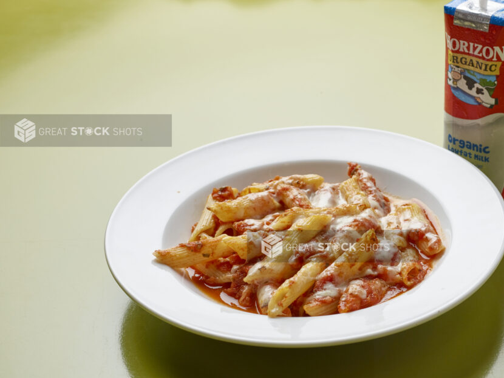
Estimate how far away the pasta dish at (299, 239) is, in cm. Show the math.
Endpoints: (158, 263), (431, 211)
Real size ≈ 17.5 cm
Size in the image = sqrt((431 - 158)^2 + (263 - 211)^2) = 278 px
Focal length ≈ 1320 px
Depth = focal length * real size / size in the image = 1320 * 17.5 / 278 = 83.1 cm
